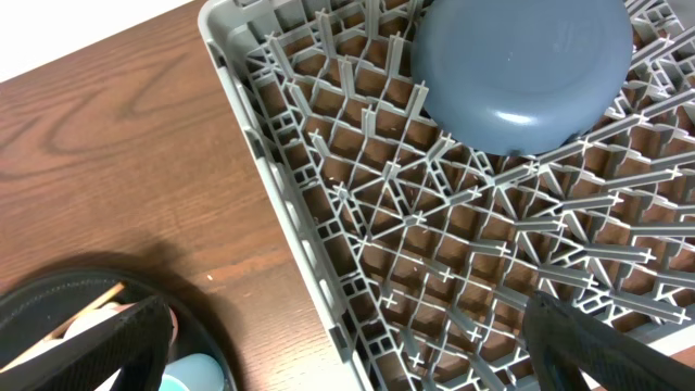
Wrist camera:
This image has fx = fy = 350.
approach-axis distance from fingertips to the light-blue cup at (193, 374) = 15.7 centimetres.
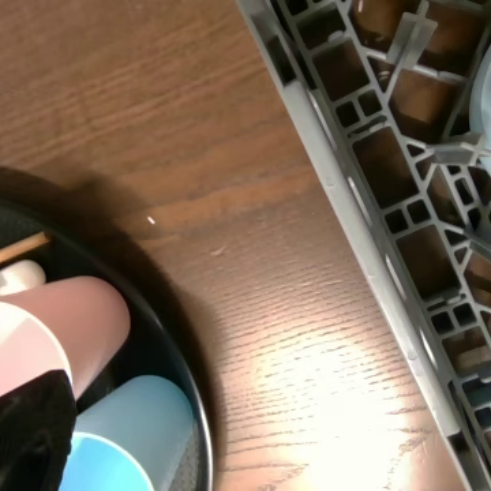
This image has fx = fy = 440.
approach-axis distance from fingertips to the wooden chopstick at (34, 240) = 19.1 centimetres.
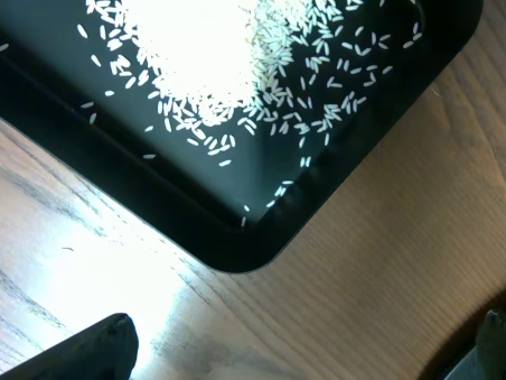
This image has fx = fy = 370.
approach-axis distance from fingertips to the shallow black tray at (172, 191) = 11.2 centimetres.
